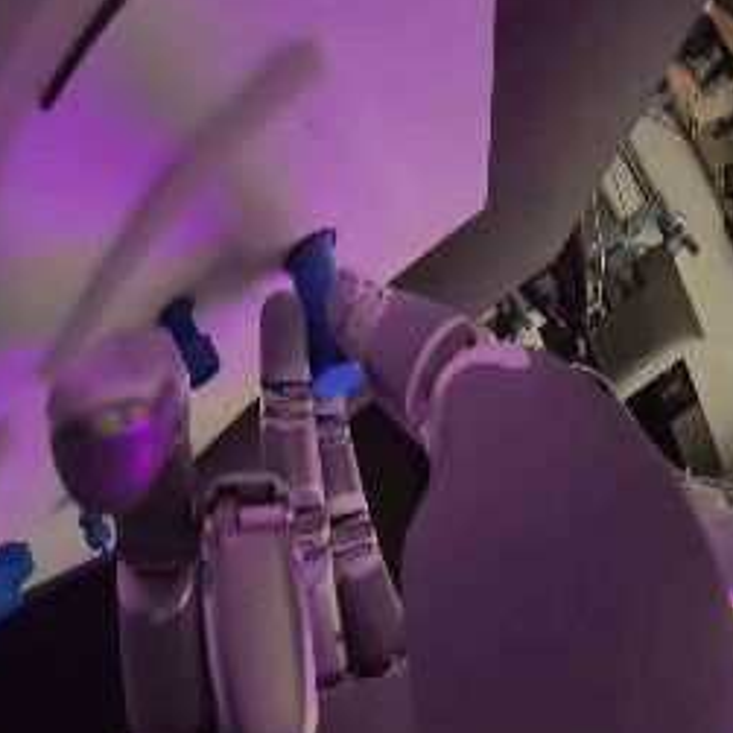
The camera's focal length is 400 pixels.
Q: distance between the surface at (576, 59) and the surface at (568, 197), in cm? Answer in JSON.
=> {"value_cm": 20.1}
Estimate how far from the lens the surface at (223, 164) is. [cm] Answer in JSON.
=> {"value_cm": 9.0}
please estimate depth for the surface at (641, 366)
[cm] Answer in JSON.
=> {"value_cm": 126.8}
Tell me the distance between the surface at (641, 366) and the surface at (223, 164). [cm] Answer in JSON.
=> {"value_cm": 159.7}
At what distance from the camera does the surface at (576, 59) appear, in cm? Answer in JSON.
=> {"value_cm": 13.8}
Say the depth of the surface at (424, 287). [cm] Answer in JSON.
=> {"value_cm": 29.2}
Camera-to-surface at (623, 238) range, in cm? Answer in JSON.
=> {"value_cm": 118.7}
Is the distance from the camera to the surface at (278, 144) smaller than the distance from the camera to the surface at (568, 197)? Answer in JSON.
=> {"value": true}
